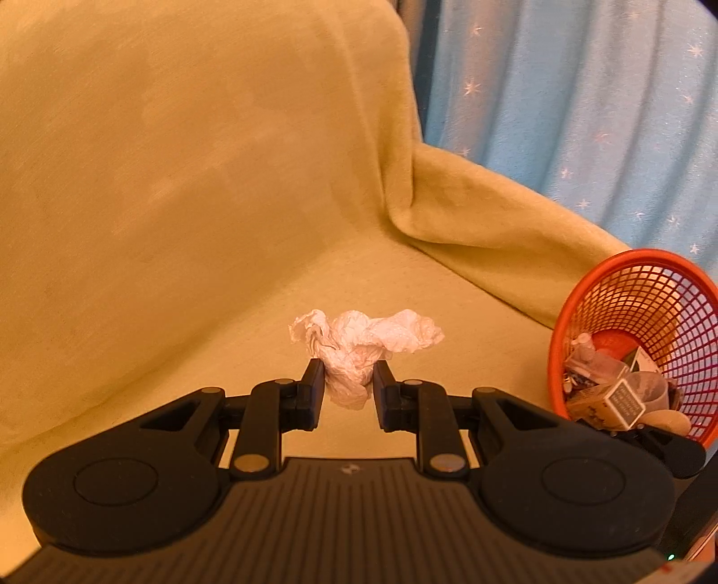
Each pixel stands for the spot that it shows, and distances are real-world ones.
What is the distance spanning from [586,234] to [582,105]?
213mm

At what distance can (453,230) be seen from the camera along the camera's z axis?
50.3cm

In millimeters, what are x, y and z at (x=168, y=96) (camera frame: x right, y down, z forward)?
(-136, -133, 188)

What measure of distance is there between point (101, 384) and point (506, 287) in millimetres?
534

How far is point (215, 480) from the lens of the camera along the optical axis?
0.173ft

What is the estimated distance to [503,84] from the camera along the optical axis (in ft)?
1.628

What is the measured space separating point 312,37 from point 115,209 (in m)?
0.240

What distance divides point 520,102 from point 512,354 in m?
0.436

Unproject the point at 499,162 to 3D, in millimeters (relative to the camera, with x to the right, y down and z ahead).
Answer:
(271, -231, 585)

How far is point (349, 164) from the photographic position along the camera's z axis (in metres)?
0.425

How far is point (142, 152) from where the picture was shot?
0.191m

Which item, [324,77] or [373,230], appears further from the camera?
[373,230]

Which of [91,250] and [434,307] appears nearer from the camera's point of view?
[91,250]

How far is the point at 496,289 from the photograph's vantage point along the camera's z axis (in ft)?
1.624

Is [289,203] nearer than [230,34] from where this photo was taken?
No

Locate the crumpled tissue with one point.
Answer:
[365,343]

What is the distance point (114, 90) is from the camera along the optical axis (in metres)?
0.150

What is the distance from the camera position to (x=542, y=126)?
488 mm
